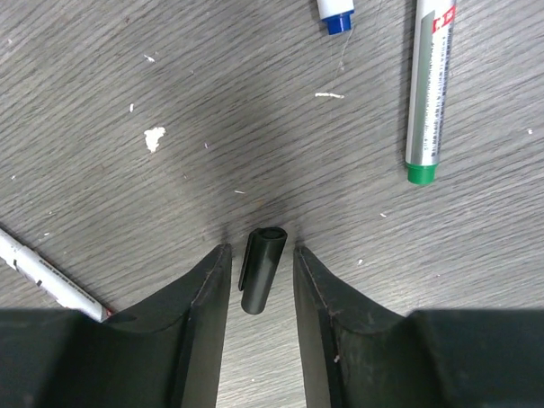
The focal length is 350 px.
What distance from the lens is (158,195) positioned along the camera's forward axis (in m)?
0.141

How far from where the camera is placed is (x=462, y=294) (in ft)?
0.508

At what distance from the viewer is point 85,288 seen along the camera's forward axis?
0.539ft

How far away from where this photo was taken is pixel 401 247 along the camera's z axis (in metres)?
0.146

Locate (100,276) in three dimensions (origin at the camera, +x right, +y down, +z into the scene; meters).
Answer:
(-0.080, 0.034, 0.161)

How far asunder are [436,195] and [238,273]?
8.7cm

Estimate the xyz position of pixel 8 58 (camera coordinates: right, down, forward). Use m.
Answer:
(-0.091, -0.050, 0.120)

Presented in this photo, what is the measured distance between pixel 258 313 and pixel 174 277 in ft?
0.135

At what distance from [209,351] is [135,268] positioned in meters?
0.082

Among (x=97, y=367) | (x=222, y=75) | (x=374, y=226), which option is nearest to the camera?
(x=97, y=367)

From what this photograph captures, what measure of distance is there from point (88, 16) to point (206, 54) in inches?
1.54

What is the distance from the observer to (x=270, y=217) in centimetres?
14.3

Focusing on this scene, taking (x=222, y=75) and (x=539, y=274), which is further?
(x=539, y=274)

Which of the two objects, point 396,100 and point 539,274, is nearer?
point 396,100

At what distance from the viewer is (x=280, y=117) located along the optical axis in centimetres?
12.5

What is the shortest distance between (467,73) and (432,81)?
17 millimetres

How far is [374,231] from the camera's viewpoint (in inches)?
5.63

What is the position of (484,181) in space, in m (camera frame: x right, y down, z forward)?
(0.079, -0.008, 0.131)

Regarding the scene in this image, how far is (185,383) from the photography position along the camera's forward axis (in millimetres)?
64

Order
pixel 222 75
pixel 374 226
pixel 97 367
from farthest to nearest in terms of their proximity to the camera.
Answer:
pixel 374 226 → pixel 222 75 → pixel 97 367

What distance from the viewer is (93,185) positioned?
5.52 inches

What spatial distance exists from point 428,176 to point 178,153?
9.0 cm

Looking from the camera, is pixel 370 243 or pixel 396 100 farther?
pixel 370 243
